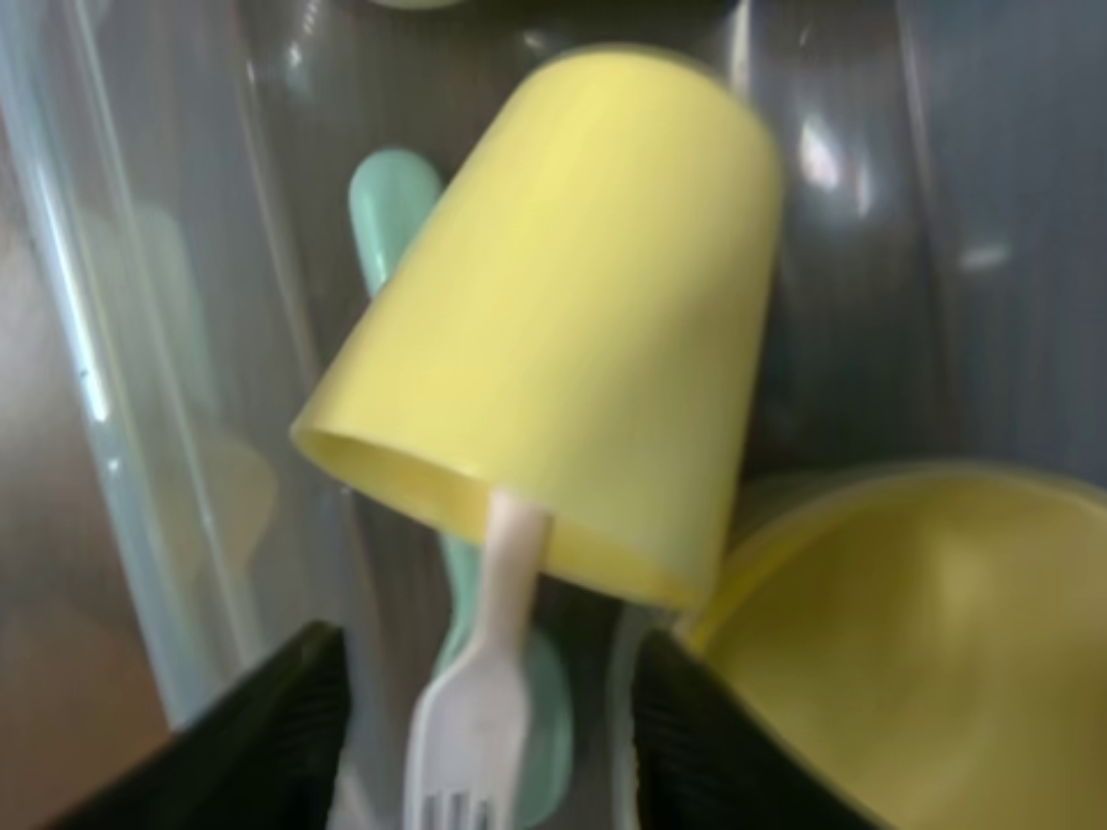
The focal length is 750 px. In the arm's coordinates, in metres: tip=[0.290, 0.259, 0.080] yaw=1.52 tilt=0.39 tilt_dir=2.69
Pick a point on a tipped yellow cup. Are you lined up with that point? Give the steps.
Tipped yellow cup: at (554, 323)
Going straight down, the gripper lands at: (423, 528)
Gap right in the picture ≈ 0.013 m
Gap up in the picture ≈ 0.046 m
Picture right, in the arm's axes = (cos(yaw), sin(yaw)) = (cos(1.52), sin(1.52)) = (0.051, 0.999)
Picture up, in the arm's axes = (-sin(yaw), cos(yaw)) = (-0.999, 0.051)
Move = gap right × picture right + gap up × picture up = 0.013 × (0.051, 0.999) + 0.046 × (-0.999, 0.051) = (-0.045, 0.015) m
Goal = tip + move = (0.290, 0.259) + (-0.045, 0.015) = (0.245, 0.274) m
Length of the move = √((-0.045)² + 0.015²) = 0.047 m
Lined up (within 0.02 m)? 0.047 ≥ 0.02, so no
